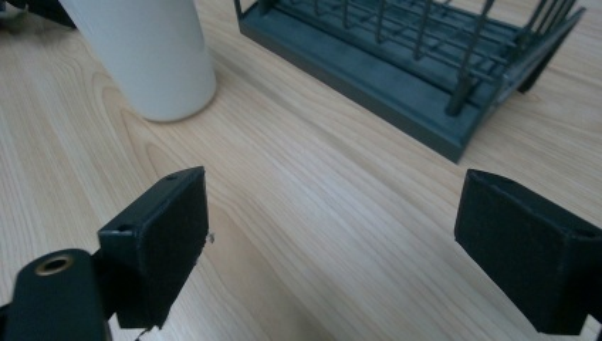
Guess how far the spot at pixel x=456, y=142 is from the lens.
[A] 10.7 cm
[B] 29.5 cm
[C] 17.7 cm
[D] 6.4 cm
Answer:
[C]
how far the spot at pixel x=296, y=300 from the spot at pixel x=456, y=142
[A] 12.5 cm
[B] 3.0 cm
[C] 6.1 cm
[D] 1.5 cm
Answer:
[A]
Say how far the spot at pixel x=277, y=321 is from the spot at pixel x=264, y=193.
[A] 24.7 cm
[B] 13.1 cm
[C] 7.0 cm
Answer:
[C]
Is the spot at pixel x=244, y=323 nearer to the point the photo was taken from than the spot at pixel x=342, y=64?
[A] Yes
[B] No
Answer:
[A]
